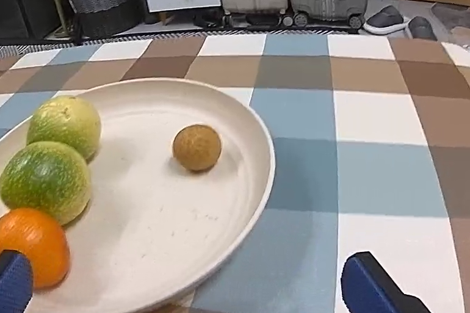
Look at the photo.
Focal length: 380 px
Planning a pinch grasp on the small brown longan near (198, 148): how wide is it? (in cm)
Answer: Roughly 3 cm.
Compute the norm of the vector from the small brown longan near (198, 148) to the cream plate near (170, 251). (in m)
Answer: About 0.07 m.
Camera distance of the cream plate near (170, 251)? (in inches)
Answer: The cream plate near (170, 251) sits about 8 in away.
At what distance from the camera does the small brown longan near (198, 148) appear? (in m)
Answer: I'd estimate 0.24 m.
